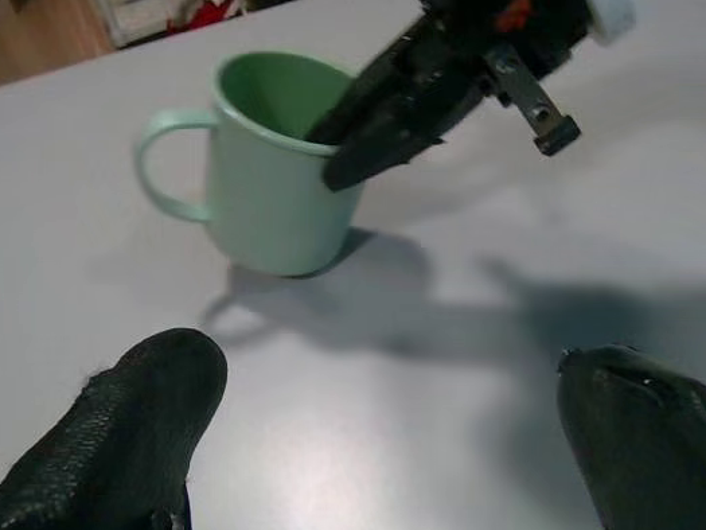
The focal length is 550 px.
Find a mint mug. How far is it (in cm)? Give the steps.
Location: (268, 210)
Opposite edges: (150, 121), (361, 189)
Size in pixels = √((361 - 150)² + (189 - 121)²) = 222 px
Physical size ≈ 10.2 cm
Depth = focal length × physical size / size in pixels = 550 × 10.2 / 222 = 25.3 cm
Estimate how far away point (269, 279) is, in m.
0.292
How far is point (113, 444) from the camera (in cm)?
6.5
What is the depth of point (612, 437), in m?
0.083
